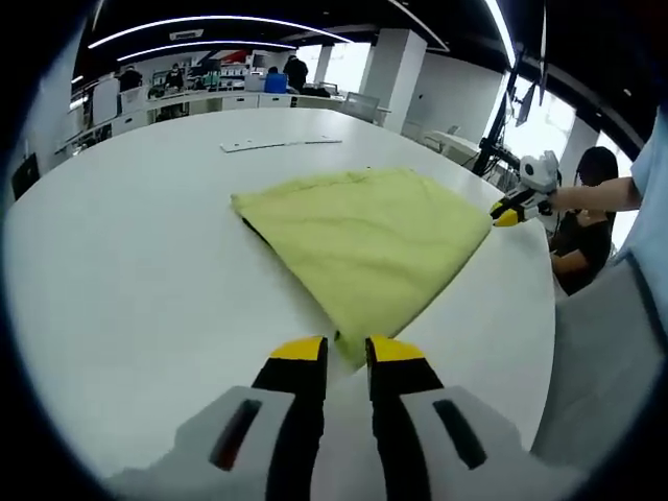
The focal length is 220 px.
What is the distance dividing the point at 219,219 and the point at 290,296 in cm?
11.9

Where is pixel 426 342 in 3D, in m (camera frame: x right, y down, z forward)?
(0.062, 0.074, 0.146)

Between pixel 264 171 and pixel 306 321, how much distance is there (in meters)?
0.246

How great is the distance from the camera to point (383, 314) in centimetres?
15.2

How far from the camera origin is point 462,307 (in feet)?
0.593

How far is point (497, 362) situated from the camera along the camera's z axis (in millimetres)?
136

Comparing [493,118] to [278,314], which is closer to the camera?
[278,314]

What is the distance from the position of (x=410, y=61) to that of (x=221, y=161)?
471.1cm

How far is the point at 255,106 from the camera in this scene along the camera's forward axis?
1.830 m

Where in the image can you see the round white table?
(124, 260)

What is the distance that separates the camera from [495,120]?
70.9 cm

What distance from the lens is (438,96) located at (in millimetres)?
3829

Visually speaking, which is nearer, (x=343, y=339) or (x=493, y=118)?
(x=343, y=339)

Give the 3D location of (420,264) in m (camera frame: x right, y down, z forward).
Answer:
(0.075, 0.020, 0.209)

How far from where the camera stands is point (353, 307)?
0.484ft

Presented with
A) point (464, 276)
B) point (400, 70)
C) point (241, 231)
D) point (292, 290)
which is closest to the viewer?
point (292, 290)

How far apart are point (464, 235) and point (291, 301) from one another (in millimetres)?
252

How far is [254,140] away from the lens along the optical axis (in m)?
0.412
